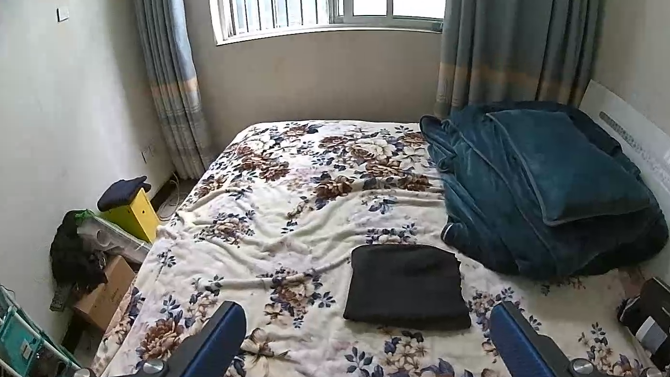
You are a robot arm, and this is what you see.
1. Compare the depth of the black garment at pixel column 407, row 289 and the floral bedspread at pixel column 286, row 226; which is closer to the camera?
black garment
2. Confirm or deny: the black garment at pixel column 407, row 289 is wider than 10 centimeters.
Yes
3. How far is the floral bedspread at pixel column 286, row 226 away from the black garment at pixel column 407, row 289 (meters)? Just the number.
0.463
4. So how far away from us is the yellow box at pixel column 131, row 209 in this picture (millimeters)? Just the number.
1315
